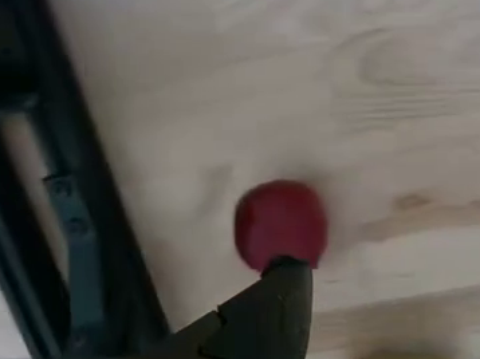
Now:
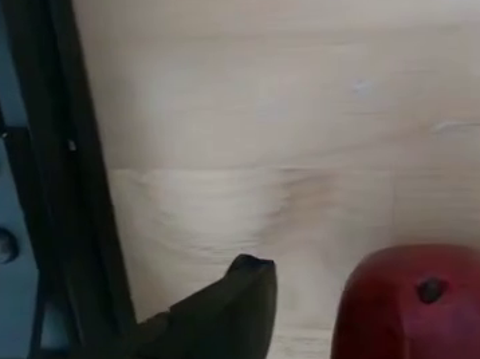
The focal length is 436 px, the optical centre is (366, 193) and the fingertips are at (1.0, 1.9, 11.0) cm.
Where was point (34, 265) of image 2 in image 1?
[95, 235]
